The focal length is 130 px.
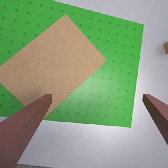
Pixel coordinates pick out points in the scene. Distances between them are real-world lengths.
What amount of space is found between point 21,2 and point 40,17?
40mm

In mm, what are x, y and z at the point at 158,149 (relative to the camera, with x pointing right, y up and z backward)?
(166, -146, -280)

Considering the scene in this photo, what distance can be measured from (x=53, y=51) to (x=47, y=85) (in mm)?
55

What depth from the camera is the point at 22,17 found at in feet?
0.862

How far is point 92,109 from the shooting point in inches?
10.59

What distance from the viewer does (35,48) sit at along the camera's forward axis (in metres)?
0.221

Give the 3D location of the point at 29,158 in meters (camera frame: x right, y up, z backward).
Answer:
(-0.097, -0.137, -0.257)

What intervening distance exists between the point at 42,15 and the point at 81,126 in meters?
0.223

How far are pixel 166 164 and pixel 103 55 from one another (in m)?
0.282

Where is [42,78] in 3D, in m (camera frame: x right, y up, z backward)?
(-0.064, 0.009, -0.220)

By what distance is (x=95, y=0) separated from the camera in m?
0.276

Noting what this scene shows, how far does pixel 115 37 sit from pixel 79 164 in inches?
10.52

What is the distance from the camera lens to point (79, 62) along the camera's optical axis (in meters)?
0.226

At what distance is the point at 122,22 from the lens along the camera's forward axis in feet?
0.917

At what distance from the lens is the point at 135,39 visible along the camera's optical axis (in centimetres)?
28.1

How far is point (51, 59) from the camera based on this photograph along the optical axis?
22.2cm

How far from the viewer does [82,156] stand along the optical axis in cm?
26.5
